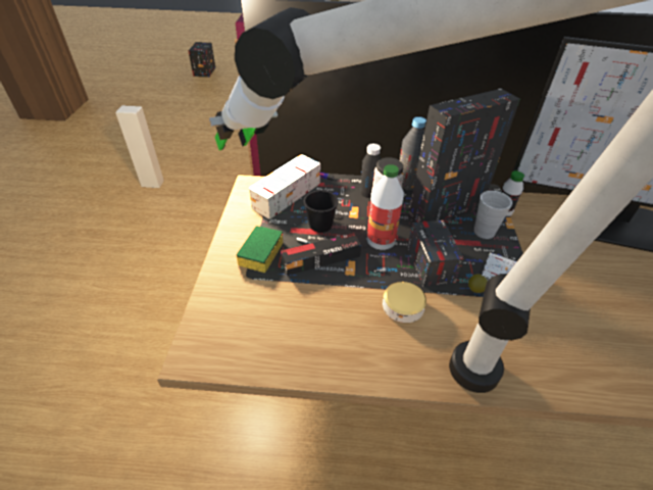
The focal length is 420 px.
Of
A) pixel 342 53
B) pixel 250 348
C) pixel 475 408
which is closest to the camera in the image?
pixel 342 53

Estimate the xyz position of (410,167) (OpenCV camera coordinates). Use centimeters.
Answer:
(21.8, -20.0, 110.1)

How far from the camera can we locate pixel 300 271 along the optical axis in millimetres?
941

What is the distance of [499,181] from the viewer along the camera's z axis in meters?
1.501

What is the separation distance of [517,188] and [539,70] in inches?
17.30

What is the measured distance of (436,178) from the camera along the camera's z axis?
948 millimetres

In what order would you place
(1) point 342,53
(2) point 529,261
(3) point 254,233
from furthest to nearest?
1. (3) point 254,233
2. (2) point 529,261
3. (1) point 342,53

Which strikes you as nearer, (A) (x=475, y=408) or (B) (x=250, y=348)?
(A) (x=475, y=408)

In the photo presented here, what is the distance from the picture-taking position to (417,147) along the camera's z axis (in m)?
1.060

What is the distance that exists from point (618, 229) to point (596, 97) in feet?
1.150

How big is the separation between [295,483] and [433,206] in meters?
0.976

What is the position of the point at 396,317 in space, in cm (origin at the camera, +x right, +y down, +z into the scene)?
(13.9, 14.5, 84.3)

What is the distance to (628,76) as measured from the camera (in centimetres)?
85.6

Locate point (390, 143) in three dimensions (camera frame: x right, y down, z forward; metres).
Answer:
(0.215, -0.343, 1.432)

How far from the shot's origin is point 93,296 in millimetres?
1871

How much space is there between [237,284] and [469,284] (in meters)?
0.497

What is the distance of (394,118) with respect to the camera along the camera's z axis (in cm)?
137.0

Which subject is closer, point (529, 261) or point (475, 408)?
point (529, 261)

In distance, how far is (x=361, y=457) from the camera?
4.605 feet

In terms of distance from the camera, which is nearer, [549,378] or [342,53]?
[342,53]

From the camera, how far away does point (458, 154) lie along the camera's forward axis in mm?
932

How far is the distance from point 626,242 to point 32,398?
6.362 feet

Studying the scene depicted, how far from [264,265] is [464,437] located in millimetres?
1016
